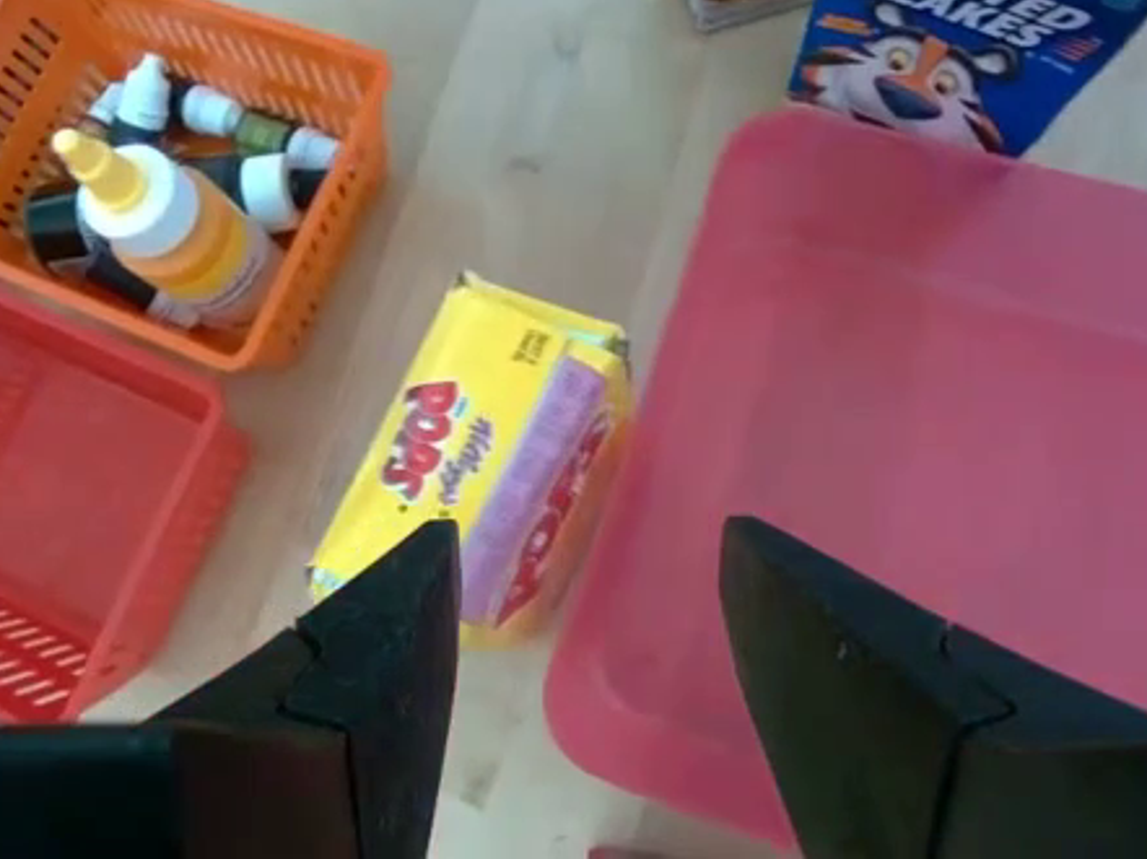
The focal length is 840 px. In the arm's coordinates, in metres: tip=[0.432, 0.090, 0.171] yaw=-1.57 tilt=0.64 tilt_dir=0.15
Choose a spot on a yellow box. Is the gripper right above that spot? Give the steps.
Yellow box: pixel (496, 439)
Where the gripper would land: (603, 603)
Offset right in the image ≈ -0.018 m
Offset up in the image ≈ 0.026 m
Image right, in the arm's axes = (cos(yaw), sin(yaw)) = (cos(-1.57), sin(-1.57)) = (0.001, -1.000)
Image up, in the arm's axes = (-sin(yaw), cos(yaw)) = (1.000, 0.001)
Move = offset right × image right + offset up × image up = -0.018 × (0.001, -1.000) + 0.026 × (1.000, 0.001) = (0.026, 0.018) m
Goal = tip + move = (0.432, 0.090) + (0.026, 0.018) = (0.458, 0.108) m
Length of the move = √(0.026² + 0.018²) = 0.032 m
Lined up (within 0.02 m)? 0.032 ≥ 0.02, so no
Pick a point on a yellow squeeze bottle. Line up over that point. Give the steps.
Yellow squeeze bottle: pixel (185, 240)
Where the gripper would land: (603, 603)
Offset right in the image ≈ -0.109 m
Offset up in the image ≈ 0.095 m
Image right, in the arm's axes = (cos(yaw), sin(yaw)) = (cos(-1.57), sin(-1.57)) = (0.001, -1.000)
Image up, in the arm's axes = (-sin(yaw), cos(yaw)) = (1.000, 0.001)
Move = offset right × image right + offset up × image up = -0.109 × (0.001, -1.000) + 0.095 × (1.000, 0.001) = (0.095, 0.109) m
Goal = tip + move = (0.432, 0.090) + (0.095, 0.109) = (0.527, 0.199) m
Length of the move = √(0.095² + 0.109²) = 0.145 m
Lined up before the move (within 0.02 m)? 0.145 ≥ 0.02, so no
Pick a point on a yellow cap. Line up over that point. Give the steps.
Yellow cap: pixel (105, 172)
Where the gripper would land: (603, 603)
Offset right in the image ≈ -0.117 m
Offset up in the image ≈ 0.100 m
Image right, in the arm's axes = (cos(yaw), sin(yaw)) = (cos(-1.57), sin(-1.57)) = (0.001, -1.000)
Image up, in the arm's axes = (-sin(yaw), cos(yaw)) = (1.000, 0.001)
Move = offset right × image right + offset up × image up = -0.117 × (0.001, -1.000) + 0.100 × (1.000, 0.001) = (0.100, 0.117) m
Goal = tip + move = (0.432, 0.090) + (0.100, 0.117) = (0.532, 0.207) m
Length of the move = √(0.100² + 0.117²) = 0.154 m
Lined up before the move (within 0.02 m)? 0.154 ≥ 0.02, so no
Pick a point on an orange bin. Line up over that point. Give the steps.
Orange bin: pixel (76, 16)
Where the gripper would land: (603, 603)
Offset right in the image ≈ -0.188 m
Offset up in the image ≈ 0.214 m
Image right, in the arm's axes = (cos(yaw), sin(yaw)) = (cos(-1.57), sin(-1.57)) = (0.001, -1.000)
Image up, in the arm's axes = (-sin(yaw), cos(yaw)) = (1.000, 0.001)
Move = offset right × image right + offset up × image up = -0.188 × (0.001, -1.000) + 0.214 × (1.000, 0.001) = (0.214, 0.188) m
Goal = tip + move = (0.432, 0.090) + (0.214, 0.188) = (0.646, 0.278) m
Length of the move = √(0.214² + 0.188²) = 0.285 m
Lined up before the move (within 0.02 m)? 0.285 ≥ 0.02, so no
